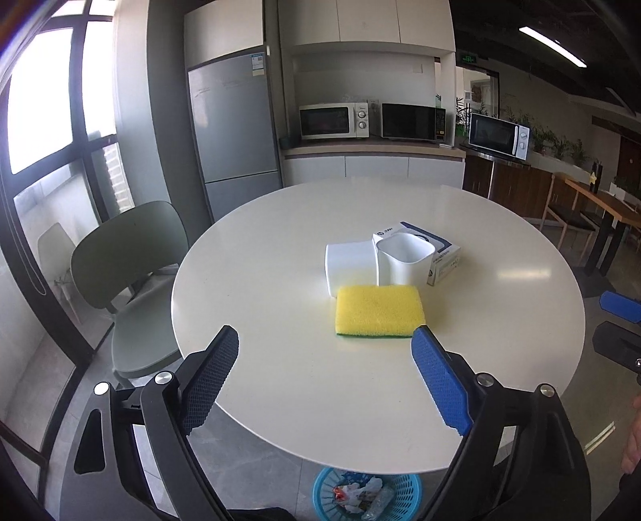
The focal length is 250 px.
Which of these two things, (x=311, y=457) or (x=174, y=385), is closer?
(x=174, y=385)

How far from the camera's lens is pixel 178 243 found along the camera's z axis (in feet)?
2.626

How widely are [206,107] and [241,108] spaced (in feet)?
0.759

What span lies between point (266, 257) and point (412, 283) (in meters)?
0.234

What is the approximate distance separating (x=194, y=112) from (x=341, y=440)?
163.8cm

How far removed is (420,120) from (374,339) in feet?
5.172

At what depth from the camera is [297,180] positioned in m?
1.513

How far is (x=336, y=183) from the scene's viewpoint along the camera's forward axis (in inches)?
28.15

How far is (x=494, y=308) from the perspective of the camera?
0.258 meters

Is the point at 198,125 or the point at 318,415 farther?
the point at 198,125

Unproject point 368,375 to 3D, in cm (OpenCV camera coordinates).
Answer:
(4.1, 10.4, 21.1)

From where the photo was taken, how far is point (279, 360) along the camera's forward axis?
0.232 meters

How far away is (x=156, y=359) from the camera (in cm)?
53.9

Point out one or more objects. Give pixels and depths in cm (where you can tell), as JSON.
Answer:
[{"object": "round white table", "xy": [281, 401], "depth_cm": 19.4}, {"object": "yellow sponge", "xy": [379, 311], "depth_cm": 24.2}, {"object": "blue mesh waste basket", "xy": [367, 495]}, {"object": "green chair", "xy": [128, 273], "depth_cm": 72.7}, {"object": "white-and-blue box", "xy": [441, 257], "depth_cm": 30.0}]

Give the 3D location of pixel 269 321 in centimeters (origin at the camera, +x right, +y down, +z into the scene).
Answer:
(-6.4, 6.7, 27.8)

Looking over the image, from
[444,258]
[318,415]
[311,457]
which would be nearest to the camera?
[311,457]

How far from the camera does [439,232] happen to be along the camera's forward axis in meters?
0.429

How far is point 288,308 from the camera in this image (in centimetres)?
29.5
